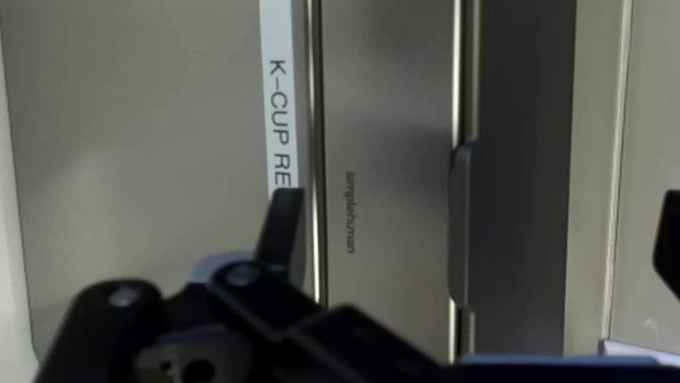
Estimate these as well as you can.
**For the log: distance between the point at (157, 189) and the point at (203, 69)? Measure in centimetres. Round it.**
approx. 5 centimetres

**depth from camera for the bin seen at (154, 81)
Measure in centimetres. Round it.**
approx. 24 centimetres

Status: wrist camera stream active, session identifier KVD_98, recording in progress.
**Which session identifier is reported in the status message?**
The reported session identifier is KVD_98.

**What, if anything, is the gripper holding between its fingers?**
Nothing visible.

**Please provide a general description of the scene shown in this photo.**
The photo shows smooth metallic grey surfaces, with a white label and a printed brand name that appear rotated sideways. Black gripper parts are visible in the foreground at the bottom left, and another dark part appears at the right edge.

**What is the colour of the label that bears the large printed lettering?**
The label is white.

